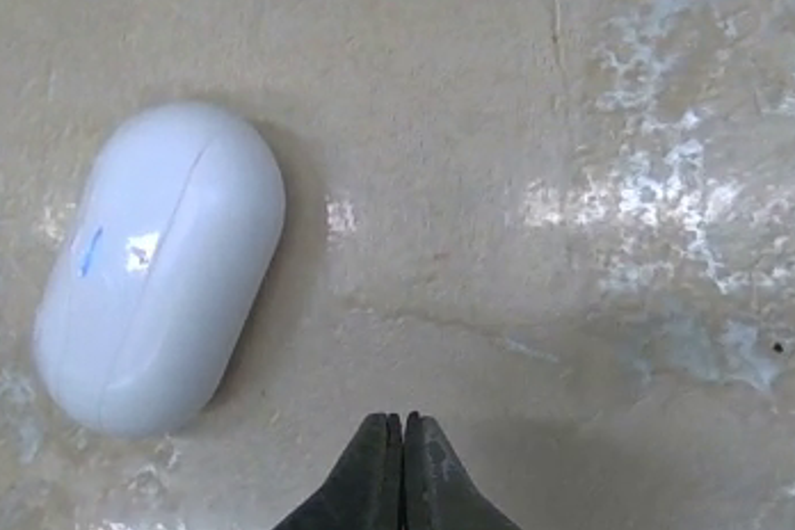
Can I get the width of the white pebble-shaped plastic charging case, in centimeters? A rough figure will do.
4cm.
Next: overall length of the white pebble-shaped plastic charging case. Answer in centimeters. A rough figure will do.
6cm.
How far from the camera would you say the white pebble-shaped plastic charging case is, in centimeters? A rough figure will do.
16cm.
